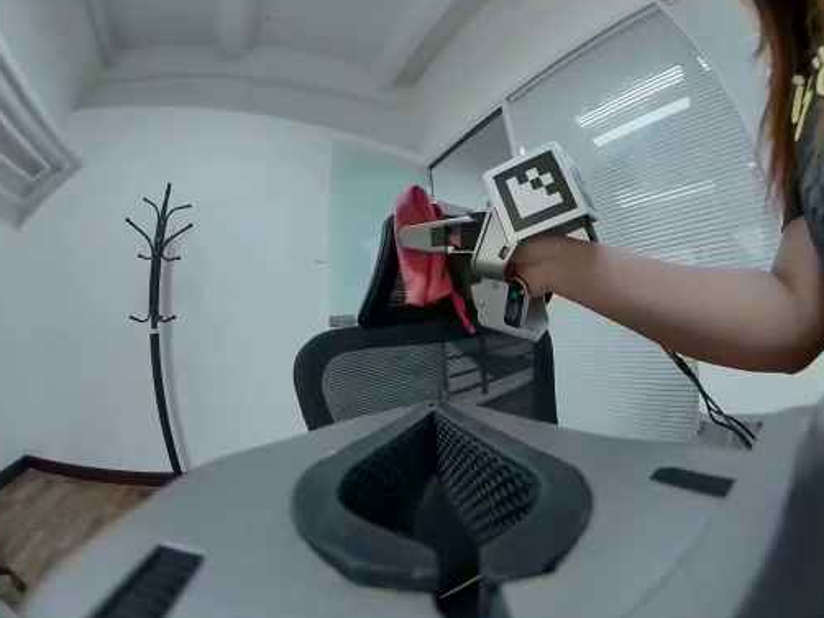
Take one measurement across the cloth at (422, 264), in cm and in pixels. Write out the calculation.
True span ~ 5.3 cm
Opposite edges: (400, 270), (446, 258)
Span in the image = sqrt((446 - 400)**2 + (270 - 258)**2) = 48 px
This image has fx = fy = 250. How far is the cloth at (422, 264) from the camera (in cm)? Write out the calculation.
Distance from the camera = focal length * true span / span in the image = 250 * 5.3 / 48 = 27.6 cm
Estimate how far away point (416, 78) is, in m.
2.32
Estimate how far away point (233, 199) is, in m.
1.33
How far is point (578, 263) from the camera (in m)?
0.18
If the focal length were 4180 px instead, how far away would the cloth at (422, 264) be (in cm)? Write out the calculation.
Distance from the camera = focal length * true span / span in the image = 4180 * 5.3 / 48 = 461.5 cm
